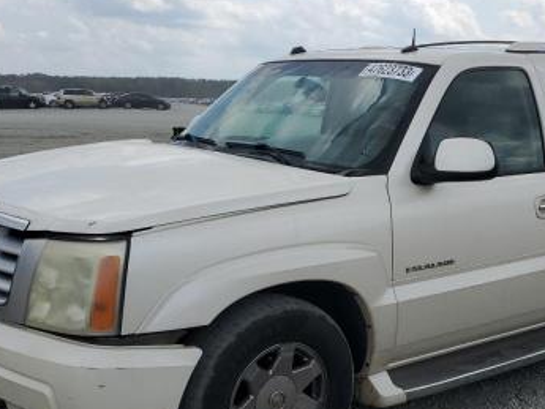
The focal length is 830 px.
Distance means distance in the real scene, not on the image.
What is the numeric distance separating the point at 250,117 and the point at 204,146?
0.95 ft

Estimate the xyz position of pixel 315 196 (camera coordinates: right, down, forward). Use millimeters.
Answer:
(175, -32, 3382)

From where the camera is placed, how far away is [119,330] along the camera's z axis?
115 inches

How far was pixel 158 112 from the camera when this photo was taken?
62186 millimetres

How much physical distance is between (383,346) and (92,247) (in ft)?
4.58

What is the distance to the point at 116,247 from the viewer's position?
115 inches

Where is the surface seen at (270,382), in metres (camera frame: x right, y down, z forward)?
(-0.01, 0.71, 3.27)

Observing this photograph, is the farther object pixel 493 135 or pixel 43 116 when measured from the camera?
pixel 43 116

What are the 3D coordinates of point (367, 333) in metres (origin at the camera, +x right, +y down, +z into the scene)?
(0.42, 0.57, 3.59)

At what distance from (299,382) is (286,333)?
25 centimetres

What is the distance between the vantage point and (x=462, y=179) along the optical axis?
3611 millimetres

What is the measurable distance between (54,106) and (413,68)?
6368 centimetres

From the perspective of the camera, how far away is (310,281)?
11.1 ft

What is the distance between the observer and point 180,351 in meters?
3.02

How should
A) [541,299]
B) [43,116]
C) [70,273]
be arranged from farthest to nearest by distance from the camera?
[43,116], [541,299], [70,273]

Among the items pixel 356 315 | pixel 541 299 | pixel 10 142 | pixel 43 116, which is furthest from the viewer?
pixel 43 116

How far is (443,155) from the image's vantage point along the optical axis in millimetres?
3559

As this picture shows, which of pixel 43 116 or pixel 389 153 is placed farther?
pixel 43 116

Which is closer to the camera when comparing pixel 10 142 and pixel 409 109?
pixel 409 109

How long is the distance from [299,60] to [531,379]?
2.30 metres

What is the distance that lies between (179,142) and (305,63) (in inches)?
32.4

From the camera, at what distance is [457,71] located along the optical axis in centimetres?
400

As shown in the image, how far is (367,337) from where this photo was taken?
11.8ft
